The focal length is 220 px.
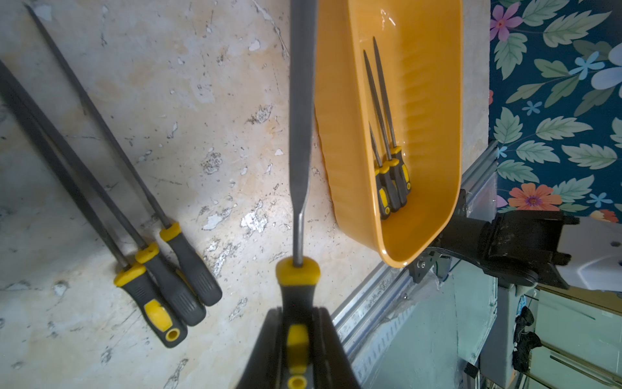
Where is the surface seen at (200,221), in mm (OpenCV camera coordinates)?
(-74, 18, 159)

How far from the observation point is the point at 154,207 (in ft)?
0.449

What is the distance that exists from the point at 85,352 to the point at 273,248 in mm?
131

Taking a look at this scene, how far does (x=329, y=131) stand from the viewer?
19.2 cm

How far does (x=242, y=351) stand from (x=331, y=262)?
0.384ft

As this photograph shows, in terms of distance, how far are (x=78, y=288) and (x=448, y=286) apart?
549mm

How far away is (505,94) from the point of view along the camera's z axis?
18.98 inches

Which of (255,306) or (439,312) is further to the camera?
(439,312)

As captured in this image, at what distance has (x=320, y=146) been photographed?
0.706ft

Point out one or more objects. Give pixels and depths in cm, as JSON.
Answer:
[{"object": "black-and-yellow handle", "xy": [298, 295], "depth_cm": 7.7}]

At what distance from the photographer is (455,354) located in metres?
0.531

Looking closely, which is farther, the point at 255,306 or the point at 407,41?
the point at 407,41

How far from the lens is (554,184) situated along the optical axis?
485 mm

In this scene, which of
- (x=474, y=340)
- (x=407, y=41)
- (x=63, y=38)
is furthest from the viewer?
(x=474, y=340)

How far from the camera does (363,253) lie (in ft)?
0.910

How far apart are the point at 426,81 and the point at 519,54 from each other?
389 millimetres

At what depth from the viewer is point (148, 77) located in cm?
13.1

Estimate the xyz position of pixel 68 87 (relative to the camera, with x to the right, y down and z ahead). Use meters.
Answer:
(-0.122, -0.053, 0.113)
